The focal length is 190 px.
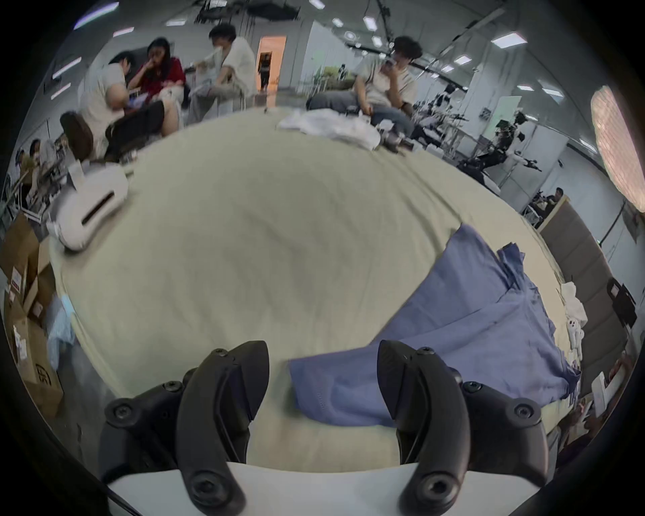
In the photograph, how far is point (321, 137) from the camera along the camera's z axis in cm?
49.5

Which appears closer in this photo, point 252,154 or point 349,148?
point 252,154

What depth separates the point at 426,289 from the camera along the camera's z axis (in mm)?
219

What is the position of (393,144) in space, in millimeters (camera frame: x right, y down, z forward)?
(264, -425, 600)

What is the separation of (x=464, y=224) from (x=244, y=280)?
439mm

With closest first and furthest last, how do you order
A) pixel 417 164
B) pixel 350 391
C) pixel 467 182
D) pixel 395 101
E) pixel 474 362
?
pixel 350 391, pixel 474 362, pixel 417 164, pixel 467 182, pixel 395 101

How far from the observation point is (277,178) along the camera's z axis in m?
0.302

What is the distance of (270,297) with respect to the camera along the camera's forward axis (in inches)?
6.80

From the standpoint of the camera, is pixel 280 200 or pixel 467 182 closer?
pixel 280 200

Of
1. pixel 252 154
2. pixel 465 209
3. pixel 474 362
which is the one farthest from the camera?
pixel 465 209

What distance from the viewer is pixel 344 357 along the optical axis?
15.1 cm

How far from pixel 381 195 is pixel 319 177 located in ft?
0.393

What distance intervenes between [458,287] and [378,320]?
0.156m

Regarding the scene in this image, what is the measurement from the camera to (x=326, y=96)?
2.552ft

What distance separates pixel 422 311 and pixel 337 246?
0.129 m

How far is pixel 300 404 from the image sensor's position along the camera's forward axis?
0.119 meters

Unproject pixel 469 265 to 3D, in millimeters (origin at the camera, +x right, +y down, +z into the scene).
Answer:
(258, 12, 273)

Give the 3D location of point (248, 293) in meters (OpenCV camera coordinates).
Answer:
(-0.070, 0.033, 0.170)

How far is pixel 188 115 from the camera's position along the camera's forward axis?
1.114 meters

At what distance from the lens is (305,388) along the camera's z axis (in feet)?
0.418

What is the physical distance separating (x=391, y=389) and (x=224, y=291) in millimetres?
159

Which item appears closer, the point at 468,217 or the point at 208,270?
the point at 208,270

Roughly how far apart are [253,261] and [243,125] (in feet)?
1.862
